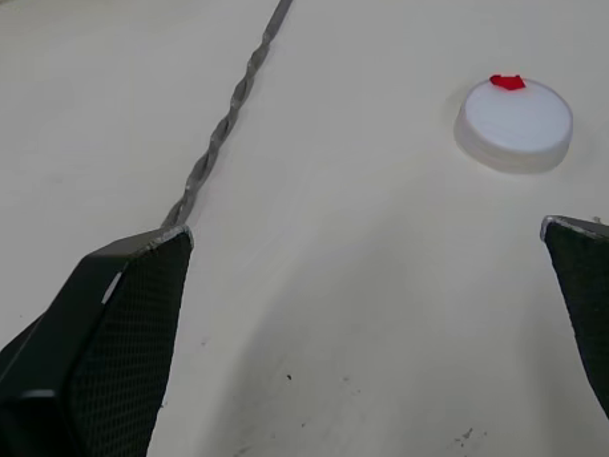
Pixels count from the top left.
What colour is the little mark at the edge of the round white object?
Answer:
The little mark is red.
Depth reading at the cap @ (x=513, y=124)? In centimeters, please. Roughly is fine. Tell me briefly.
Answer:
By my estimate, the cap @ (x=513, y=124) is 17cm from the camera.
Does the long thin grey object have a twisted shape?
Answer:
Yes, it has a twisted shape along its length.
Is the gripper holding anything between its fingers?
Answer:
No, nothing is held.
